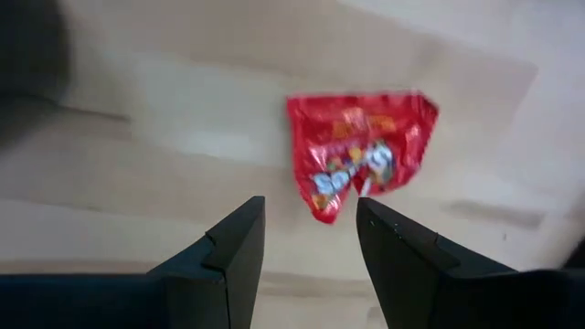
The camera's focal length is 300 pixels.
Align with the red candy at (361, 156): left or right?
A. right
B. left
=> A
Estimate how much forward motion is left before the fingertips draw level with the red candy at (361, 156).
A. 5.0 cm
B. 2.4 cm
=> A
